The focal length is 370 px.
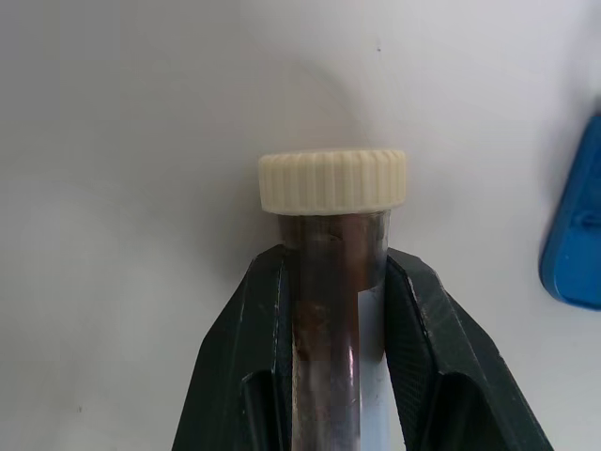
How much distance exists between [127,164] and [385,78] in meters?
0.069

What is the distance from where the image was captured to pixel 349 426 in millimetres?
90

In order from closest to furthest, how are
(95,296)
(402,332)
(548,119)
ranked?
(402,332) < (95,296) < (548,119)

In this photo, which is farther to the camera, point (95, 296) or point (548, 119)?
point (548, 119)

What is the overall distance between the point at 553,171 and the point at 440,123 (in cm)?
4.9

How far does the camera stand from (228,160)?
9.4 cm

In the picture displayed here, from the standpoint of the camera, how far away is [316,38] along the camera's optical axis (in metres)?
0.091

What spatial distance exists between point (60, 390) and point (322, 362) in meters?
0.073

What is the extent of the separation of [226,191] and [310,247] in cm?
2.9

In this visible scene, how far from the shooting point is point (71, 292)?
3.71 inches

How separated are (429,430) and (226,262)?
0.062m

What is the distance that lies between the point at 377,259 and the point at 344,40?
0.055 metres

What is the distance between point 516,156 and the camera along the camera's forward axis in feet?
0.379

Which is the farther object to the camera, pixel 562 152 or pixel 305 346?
pixel 562 152

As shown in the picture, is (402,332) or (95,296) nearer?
(402,332)

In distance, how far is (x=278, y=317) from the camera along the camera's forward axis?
0.068m

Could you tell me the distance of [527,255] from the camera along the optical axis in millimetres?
127

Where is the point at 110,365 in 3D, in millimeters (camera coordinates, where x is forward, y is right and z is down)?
(100, -52, 38)

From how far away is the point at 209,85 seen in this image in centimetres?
8.9

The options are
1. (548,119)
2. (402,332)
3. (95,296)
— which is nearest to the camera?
(402,332)

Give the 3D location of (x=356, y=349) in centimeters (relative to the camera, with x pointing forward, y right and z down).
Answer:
(8.4, 1.3, 2.8)

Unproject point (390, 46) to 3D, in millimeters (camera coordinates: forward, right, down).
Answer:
(96, 23, -47)

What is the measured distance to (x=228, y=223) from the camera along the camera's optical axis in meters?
0.098
